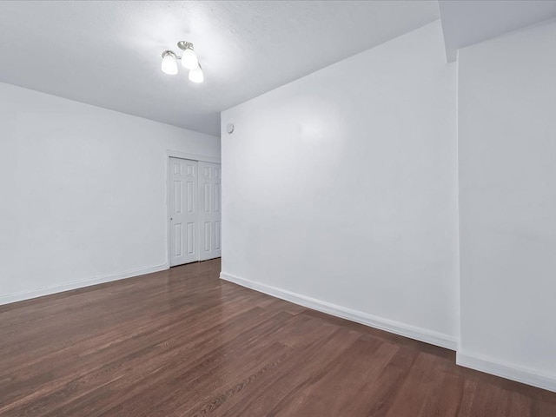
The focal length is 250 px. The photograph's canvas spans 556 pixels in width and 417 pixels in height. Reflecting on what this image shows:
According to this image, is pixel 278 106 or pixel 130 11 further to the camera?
pixel 278 106

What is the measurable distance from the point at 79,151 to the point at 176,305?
2608 mm

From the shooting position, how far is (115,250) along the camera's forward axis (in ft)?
12.7

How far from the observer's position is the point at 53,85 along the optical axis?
3000 mm

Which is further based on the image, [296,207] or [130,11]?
[296,207]

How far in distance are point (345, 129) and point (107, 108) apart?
11.6 feet

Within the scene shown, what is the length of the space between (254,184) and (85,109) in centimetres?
265

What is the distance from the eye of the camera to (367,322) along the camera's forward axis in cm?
237

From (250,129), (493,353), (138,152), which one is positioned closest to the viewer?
(493,353)

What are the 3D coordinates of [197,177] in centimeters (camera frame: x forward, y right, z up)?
(500, -161, 62)

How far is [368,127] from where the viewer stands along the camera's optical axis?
235cm

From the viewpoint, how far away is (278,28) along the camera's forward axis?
80.4 inches

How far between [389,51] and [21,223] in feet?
14.9

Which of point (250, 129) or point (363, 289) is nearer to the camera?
point (363, 289)

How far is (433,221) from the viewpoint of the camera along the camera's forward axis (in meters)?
2.02

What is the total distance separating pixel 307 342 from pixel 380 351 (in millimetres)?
574

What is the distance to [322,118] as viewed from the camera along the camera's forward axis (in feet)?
8.77

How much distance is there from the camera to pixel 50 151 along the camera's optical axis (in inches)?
129

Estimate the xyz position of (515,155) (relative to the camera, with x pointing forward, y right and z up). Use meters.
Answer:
(1.63, 1.55, 0.34)

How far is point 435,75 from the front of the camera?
200 centimetres

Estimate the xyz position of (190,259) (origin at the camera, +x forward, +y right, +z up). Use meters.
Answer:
(4.98, -1.75, -1.02)

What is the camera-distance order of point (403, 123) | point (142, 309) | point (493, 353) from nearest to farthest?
point (493, 353) → point (403, 123) → point (142, 309)

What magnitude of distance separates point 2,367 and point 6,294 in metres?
1.70
